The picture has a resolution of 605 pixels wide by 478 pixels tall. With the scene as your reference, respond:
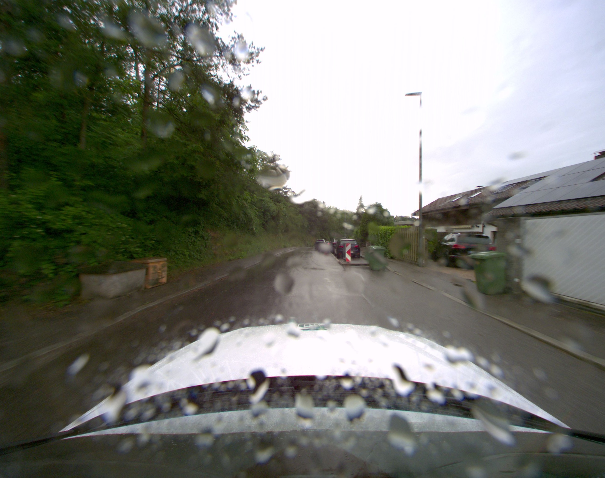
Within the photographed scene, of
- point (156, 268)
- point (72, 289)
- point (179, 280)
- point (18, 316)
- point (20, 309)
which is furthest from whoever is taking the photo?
point (179, 280)

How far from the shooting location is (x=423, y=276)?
27.1ft

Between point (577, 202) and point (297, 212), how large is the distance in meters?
58.3

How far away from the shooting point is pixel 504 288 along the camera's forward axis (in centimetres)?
566

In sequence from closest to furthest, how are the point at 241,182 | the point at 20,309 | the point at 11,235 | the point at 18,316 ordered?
the point at 18,316
the point at 20,309
the point at 11,235
the point at 241,182

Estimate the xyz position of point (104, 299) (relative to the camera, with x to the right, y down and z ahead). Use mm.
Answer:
(-4779, 1430, 5348)

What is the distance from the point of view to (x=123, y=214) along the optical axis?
24.6 ft

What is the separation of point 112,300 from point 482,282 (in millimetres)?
9151

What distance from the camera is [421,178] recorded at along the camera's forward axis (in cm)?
1033

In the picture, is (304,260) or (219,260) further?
(304,260)

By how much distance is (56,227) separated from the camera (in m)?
5.17

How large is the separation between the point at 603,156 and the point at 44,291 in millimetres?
24832

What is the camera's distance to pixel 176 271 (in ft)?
30.2

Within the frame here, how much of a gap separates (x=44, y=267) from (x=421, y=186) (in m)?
12.6

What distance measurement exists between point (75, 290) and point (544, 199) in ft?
61.9

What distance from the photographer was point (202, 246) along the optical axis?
11820 mm

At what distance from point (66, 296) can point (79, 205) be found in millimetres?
2239

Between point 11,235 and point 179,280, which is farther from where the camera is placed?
point 179,280

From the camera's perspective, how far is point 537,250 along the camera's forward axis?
531 centimetres

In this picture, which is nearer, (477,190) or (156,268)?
(156,268)

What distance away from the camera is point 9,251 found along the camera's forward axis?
4.99m

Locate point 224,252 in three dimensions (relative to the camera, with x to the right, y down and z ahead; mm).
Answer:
(-5124, 917, 14176)

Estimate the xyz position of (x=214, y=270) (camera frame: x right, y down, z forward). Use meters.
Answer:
(-4.19, 1.46, 10.26)
